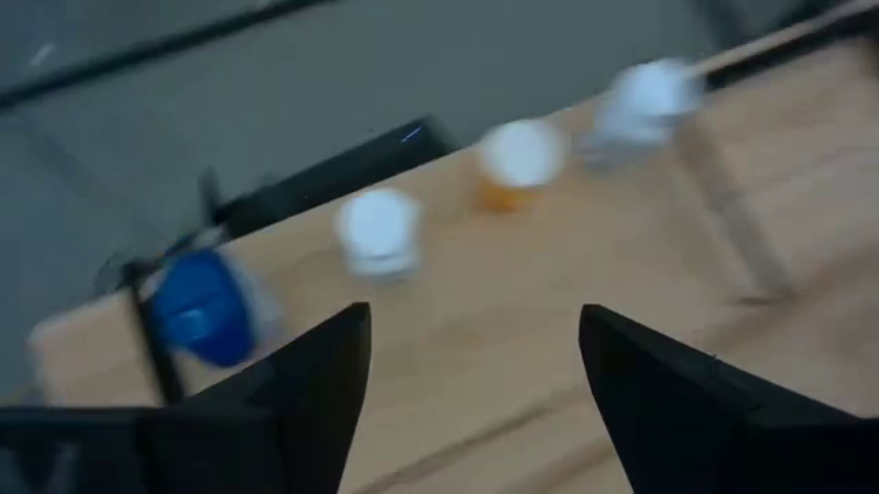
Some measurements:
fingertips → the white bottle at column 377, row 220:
151 mm
